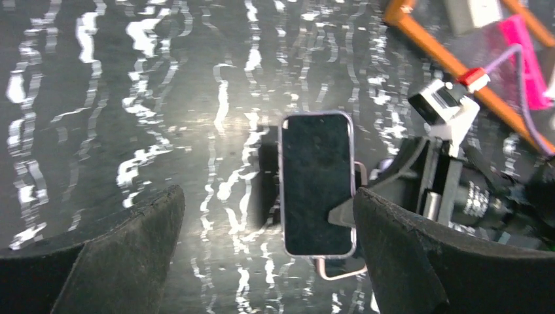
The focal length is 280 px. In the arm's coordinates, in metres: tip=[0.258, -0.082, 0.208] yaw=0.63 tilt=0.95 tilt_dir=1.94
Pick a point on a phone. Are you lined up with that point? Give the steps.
Phone: pixel (315, 139)
Spot straight below the gripper: (213, 179)
Offset right in the picture ≈ 0.090 m
Offset up in the picture ≈ 0.043 m
Picture right, in the arm's axes = (cos(yaw), sin(yaw)) = (cos(0.63), sin(0.63)) = (0.808, 0.589)
Picture up, in the arm's axes = (-sin(yaw), cos(yaw)) = (-0.589, 0.808)
Move = offset right × picture right + offset up × picture up = 0.090 × (0.808, 0.589) + 0.043 × (-0.589, 0.808) = (0.047, 0.088) m
Target = tip + move = (0.258, -0.082) + (0.047, 0.088) = (0.305, 0.006) m
Length of the move = √(0.047² + 0.088²) = 0.100 m
Lined up (within 0.02 m)? 0.100 ≥ 0.02, so no
